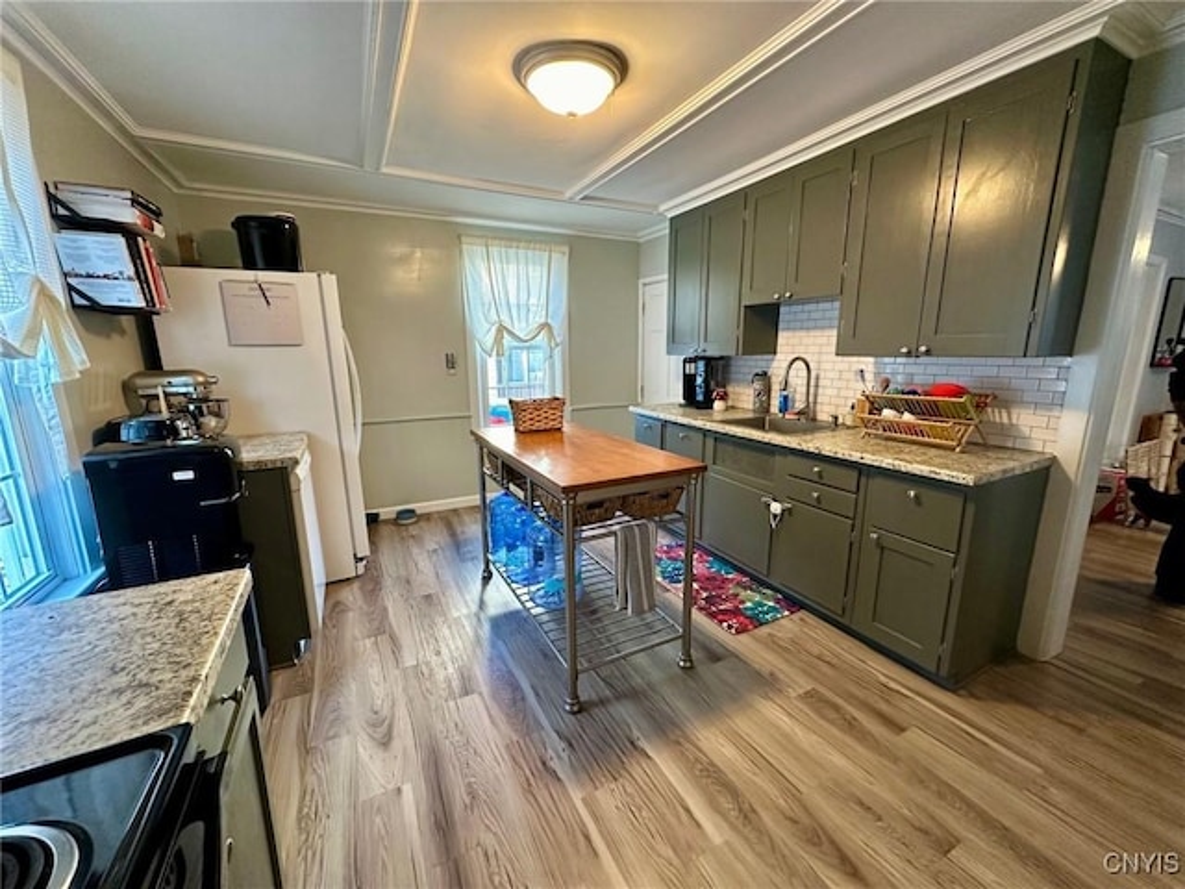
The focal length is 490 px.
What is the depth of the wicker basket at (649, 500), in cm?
203.1
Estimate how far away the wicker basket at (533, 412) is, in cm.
276.0
